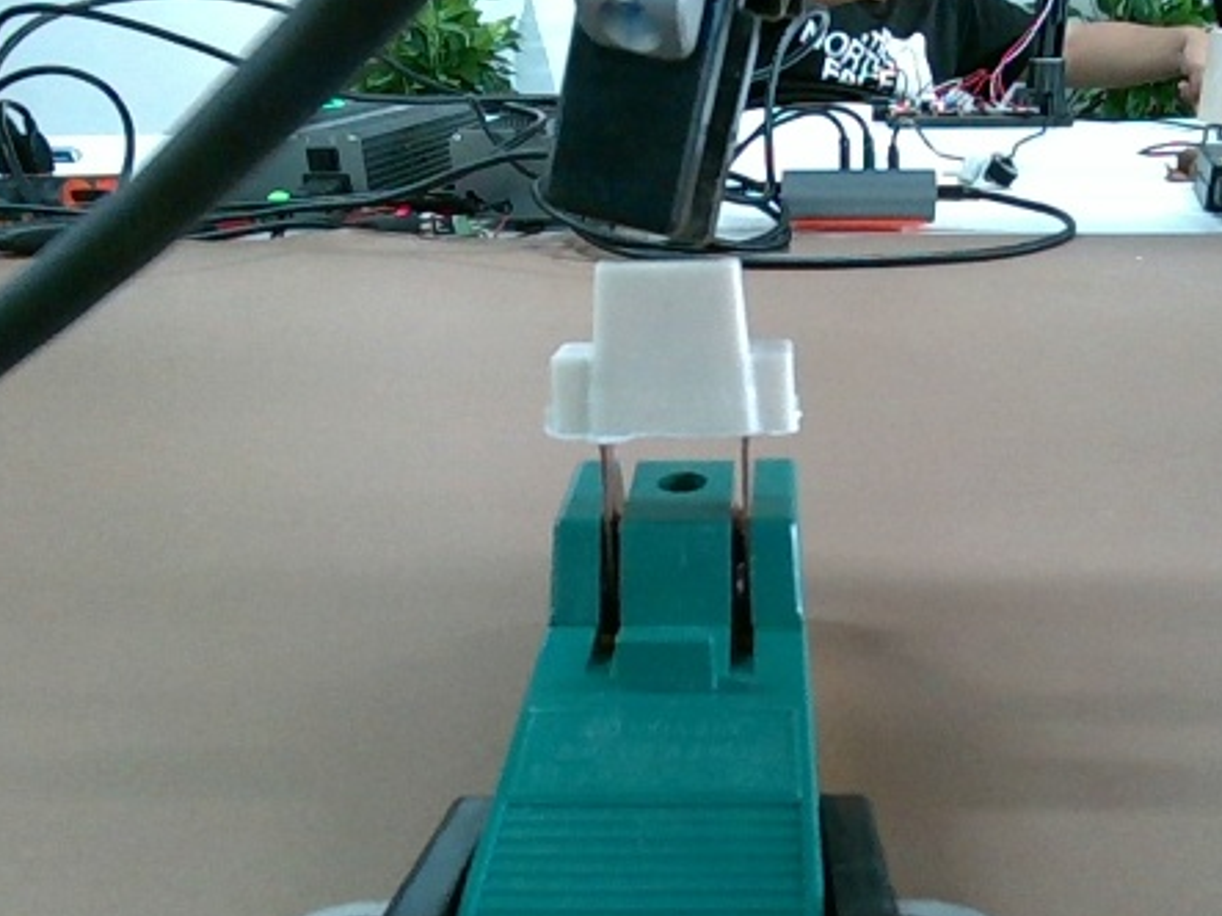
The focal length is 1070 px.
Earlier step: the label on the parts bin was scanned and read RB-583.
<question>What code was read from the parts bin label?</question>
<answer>RB-583</answer>
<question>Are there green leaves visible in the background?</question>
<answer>Yes, there are green leaves visible in the background.</answer>
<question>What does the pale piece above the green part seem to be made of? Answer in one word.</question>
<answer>Plastic</answer>
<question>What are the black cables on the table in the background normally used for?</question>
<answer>Carrying power or data</answer>
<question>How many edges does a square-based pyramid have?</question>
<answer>Eight edges</answer>
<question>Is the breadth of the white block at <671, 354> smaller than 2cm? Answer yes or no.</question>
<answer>No.</answer>
